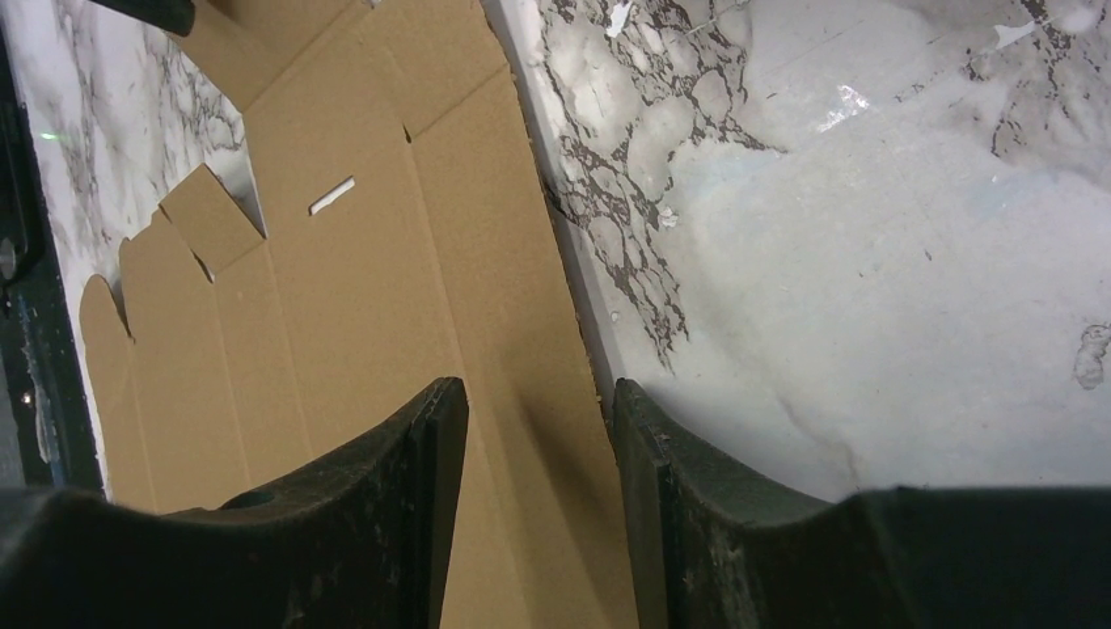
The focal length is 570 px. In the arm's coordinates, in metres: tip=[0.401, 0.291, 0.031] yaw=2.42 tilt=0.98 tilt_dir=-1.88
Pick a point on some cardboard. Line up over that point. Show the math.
Cardboard: pixel (275, 334)
Going straight down, the gripper lands at: (566, 384)
Error right in the picture ≈ -0.140 m
Error up in the picture ≈ 0.013 m
Picture right, in the arm's axes = (cos(yaw), sin(yaw)) = (cos(2.42), sin(2.42)) = (-0.751, 0.661)
Picture up, in the arm's axes = (-sin(yaw), cos(yaw)) = (-0.661, -0.751)
Move = error right × picture right + error up × picture up = -0.140 × (-0.751, 0.661) + 0.013 × (-0.661, -0.751) = (0.097, -0.102) m
Target = tip + move = (0.401, 0.291) + (0.097, -0.102) = (0.498, 0.189) m
Length of the move = √(0.097² + (-0.102)²) = 0.141 m
Already lined up (within 0.02 m)? 0.141 ≥ 0.02, so no
